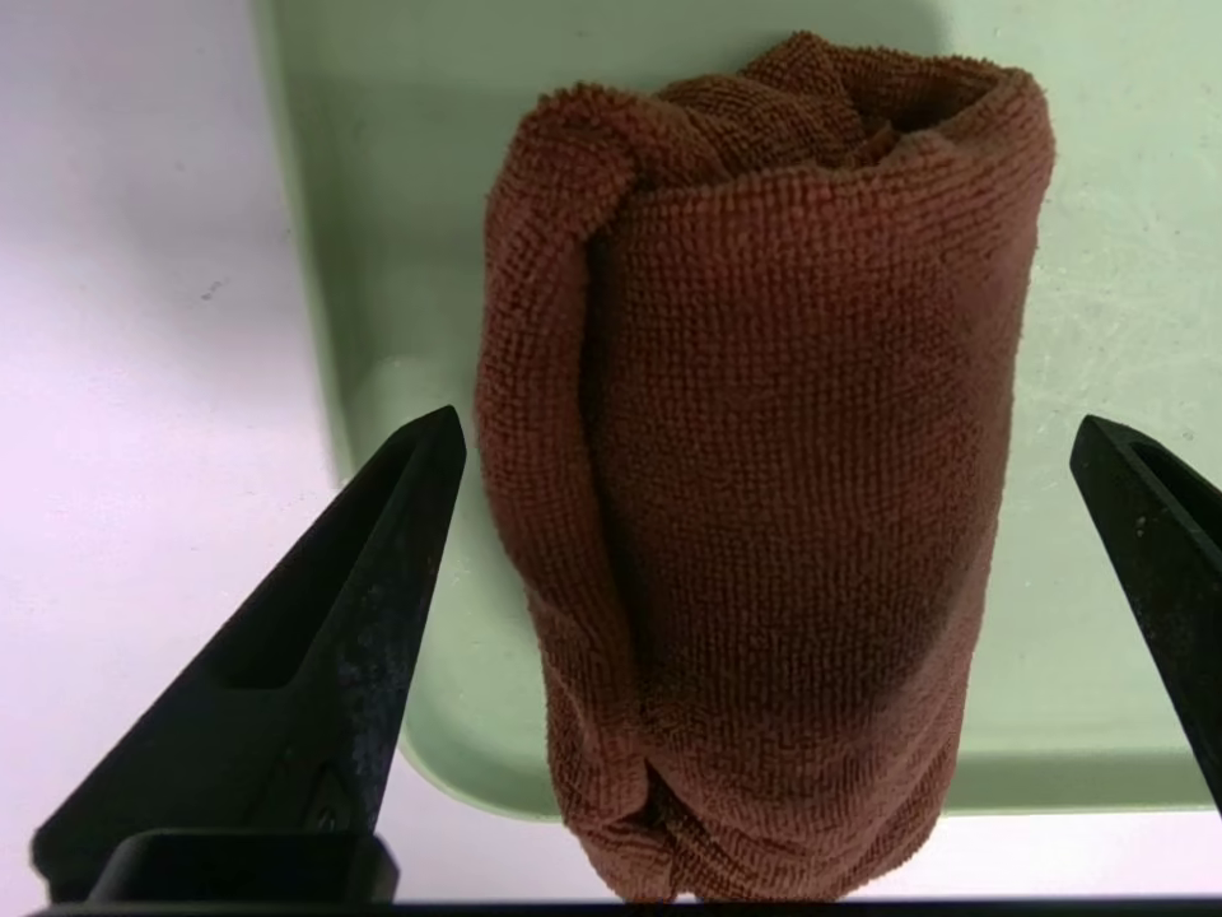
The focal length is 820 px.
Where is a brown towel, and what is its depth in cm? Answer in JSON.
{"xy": [763, 227], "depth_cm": 7.7}
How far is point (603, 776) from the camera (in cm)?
11.3
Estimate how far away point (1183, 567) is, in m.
0.096
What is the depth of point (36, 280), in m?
0.131
